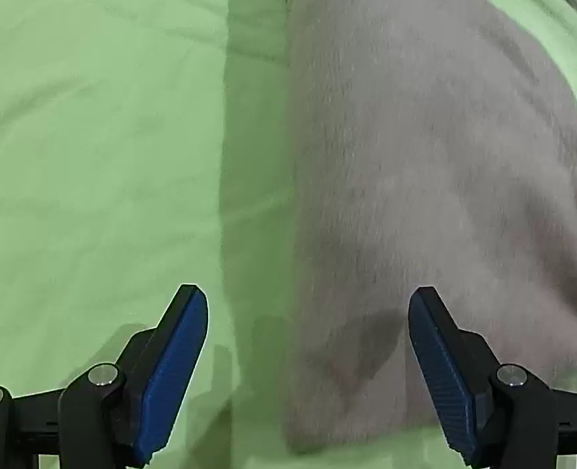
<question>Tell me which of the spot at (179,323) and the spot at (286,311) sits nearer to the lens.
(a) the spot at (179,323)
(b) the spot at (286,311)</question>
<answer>a</answer>
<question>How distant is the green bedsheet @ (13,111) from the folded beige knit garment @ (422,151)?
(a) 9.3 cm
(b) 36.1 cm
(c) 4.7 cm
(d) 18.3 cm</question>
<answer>d</answer>
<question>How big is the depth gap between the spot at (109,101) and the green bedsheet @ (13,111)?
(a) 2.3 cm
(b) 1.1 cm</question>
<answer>a</answer>
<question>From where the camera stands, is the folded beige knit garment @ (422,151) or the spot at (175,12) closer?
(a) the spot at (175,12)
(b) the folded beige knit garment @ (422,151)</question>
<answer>b</answer>
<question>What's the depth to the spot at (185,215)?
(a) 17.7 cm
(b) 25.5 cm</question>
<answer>a</answer>
